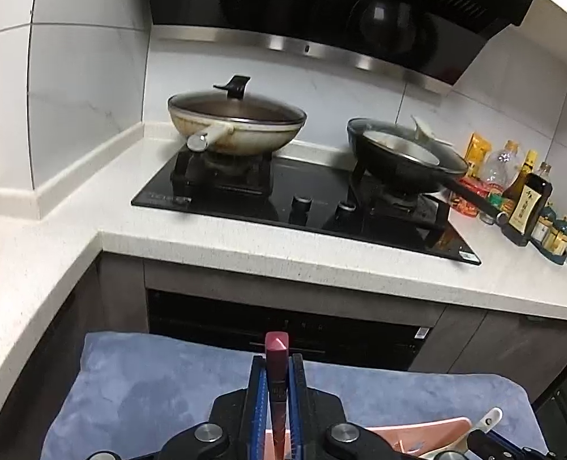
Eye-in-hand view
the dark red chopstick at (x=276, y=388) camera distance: 4.2in.
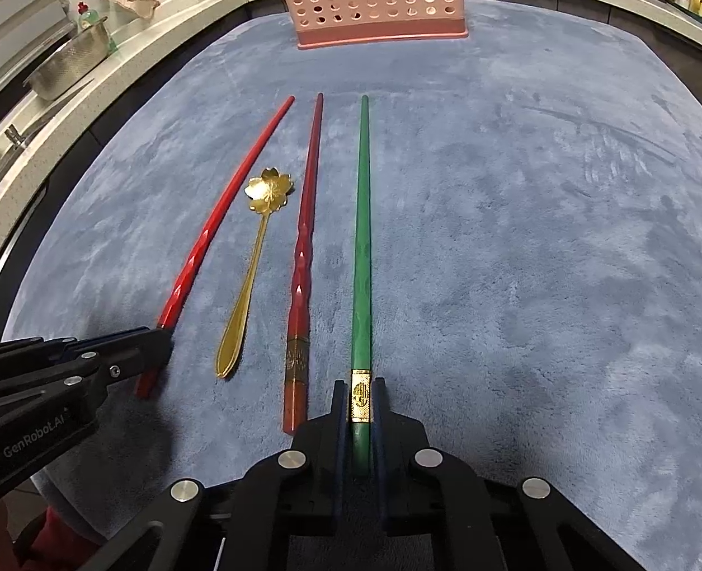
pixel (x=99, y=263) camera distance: 8.2in.
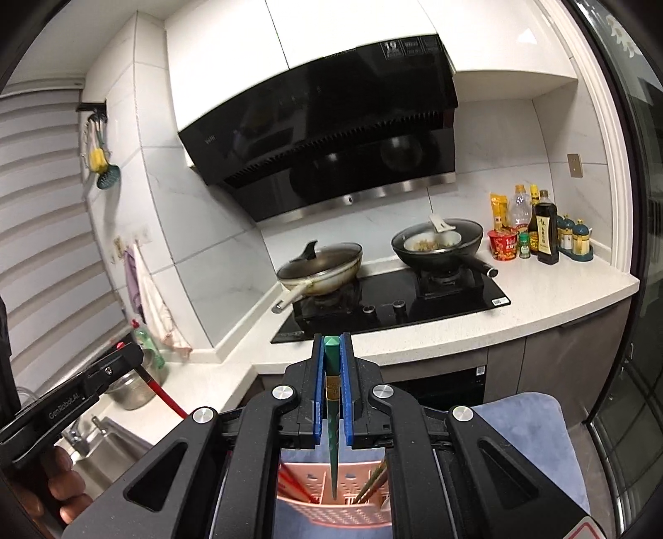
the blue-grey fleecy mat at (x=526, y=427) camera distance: 12.3in.
